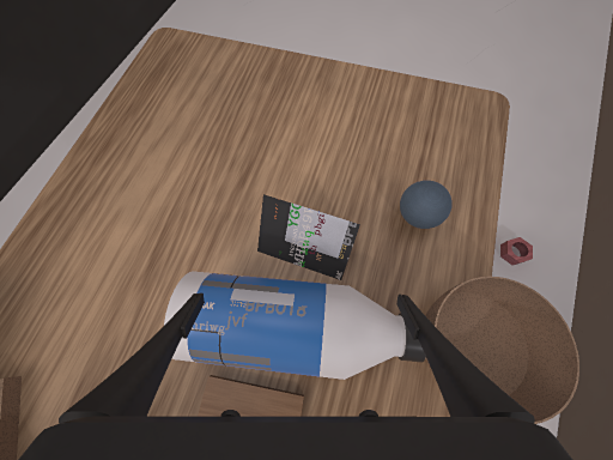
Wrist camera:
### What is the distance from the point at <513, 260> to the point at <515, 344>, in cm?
About 6.4 centimeters

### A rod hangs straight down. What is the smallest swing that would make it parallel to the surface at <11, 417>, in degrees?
About 0°

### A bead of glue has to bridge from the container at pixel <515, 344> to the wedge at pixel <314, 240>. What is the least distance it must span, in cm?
About 6.8 centimeters

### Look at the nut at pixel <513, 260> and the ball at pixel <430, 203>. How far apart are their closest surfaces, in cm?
About 5.2 centimeters

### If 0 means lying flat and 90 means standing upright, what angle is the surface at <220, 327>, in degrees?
About 13°

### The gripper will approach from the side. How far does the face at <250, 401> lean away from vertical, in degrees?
About 90°

